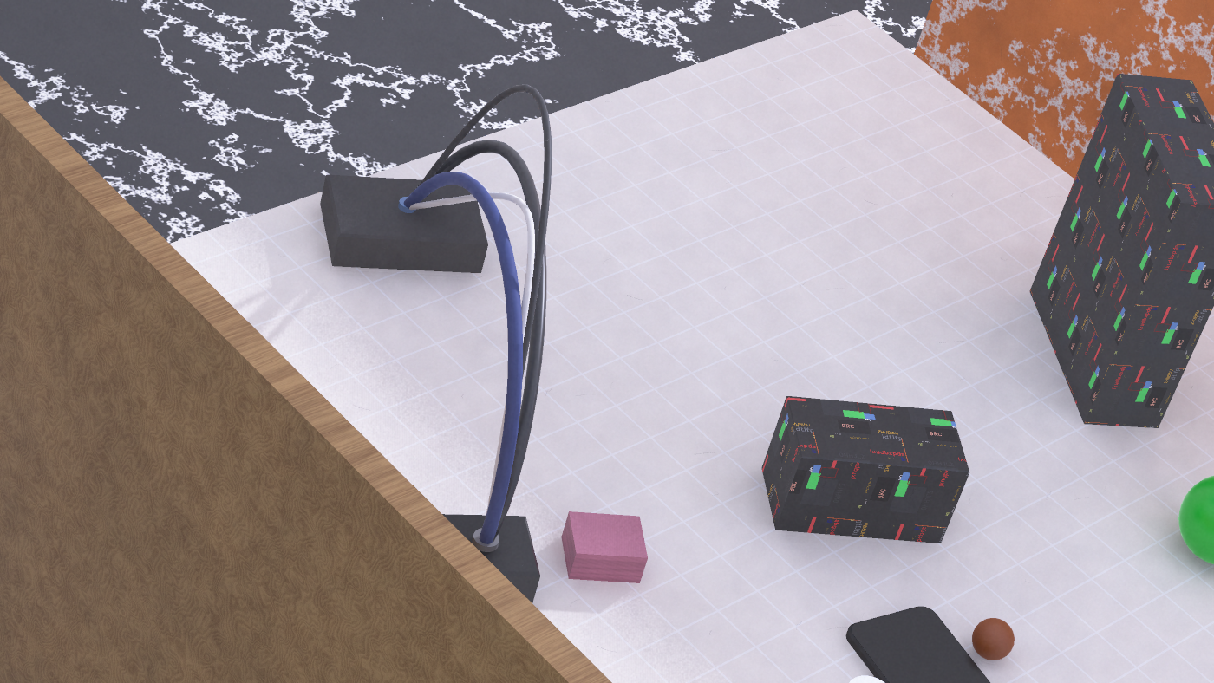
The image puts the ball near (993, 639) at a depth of 2.02 m.
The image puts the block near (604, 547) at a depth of 2.01 m.
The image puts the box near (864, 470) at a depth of 2.07 m.
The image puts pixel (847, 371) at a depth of 2.25 m.
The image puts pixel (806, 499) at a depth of 2.08 m.
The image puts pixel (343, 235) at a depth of 2.19 m.
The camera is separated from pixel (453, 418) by 2.11 m.
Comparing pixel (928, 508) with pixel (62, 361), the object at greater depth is pixel (928, 508).
